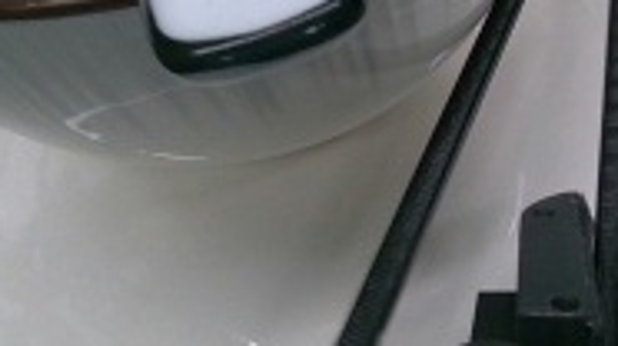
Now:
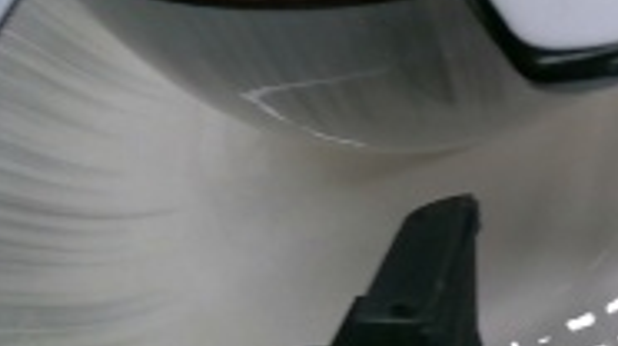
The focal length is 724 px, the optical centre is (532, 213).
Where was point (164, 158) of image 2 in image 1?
out of view
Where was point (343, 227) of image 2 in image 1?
[175, 246]
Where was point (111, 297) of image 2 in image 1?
out of view
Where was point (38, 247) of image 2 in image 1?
out of view
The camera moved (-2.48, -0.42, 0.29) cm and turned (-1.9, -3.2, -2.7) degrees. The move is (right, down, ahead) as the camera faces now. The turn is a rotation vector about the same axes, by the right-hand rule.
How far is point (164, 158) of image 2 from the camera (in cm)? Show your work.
Match in image 1: out of view, so can't triangulate
Depth by eye ≈ 14.9 cm
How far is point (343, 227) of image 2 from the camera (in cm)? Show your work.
Match in image 1: (175, 246)
Lens distortion: small
Without the rotation = (175, 246) rotated by (1.9, 3.2, 2.7) degrees = (224, 206)
Parallax in x = 224 - 343 = -119 px
Pixels from centre = 224 - 532 = -308 px
Depth = (focal length × move right - pixels from centre × move ahead) / parallax = (724 × (-2.48) - (-308) × 0.29) / (-119) = (-1795.52 - (-89.32)) / (-119) = -1706.2 / (-119) = 14.3 cm
